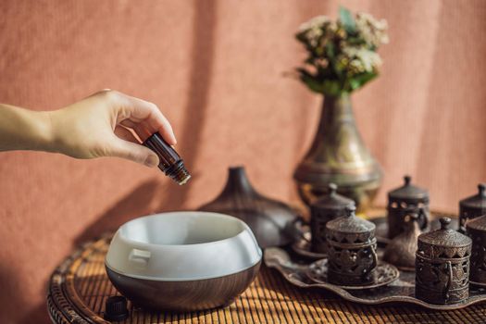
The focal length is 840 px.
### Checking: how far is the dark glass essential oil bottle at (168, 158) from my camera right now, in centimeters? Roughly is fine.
90 centimeters.

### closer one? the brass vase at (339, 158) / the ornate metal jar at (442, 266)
The ornate metal jar.

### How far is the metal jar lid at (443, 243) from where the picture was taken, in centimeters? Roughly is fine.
87 centimeters.

